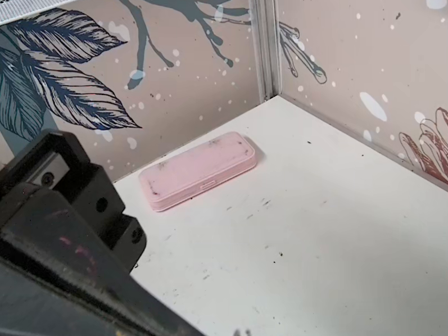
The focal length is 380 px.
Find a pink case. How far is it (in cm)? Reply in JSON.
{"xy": [194, 171], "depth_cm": 65.9}
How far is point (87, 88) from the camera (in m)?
0.686
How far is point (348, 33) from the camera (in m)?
0.660
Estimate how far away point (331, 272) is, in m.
0.503
